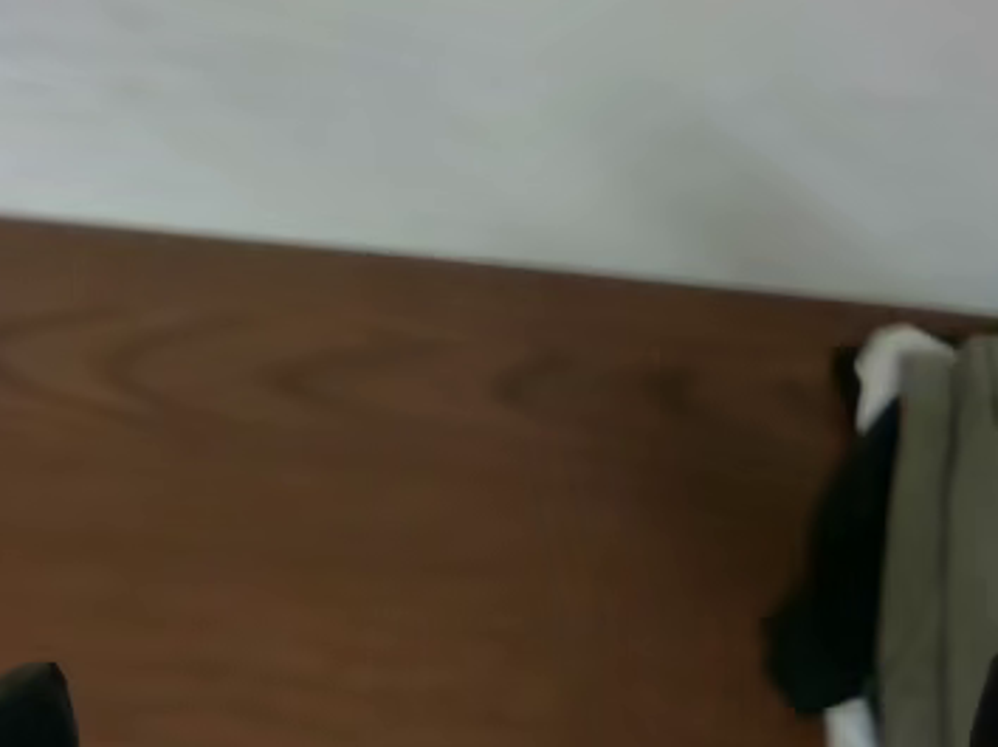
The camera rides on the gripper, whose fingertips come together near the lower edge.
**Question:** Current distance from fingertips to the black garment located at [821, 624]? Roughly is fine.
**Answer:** Roughly 0.39 m

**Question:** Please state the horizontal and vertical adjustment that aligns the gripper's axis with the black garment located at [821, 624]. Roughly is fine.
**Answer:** Right: 0.15 m, down: 0.22 m

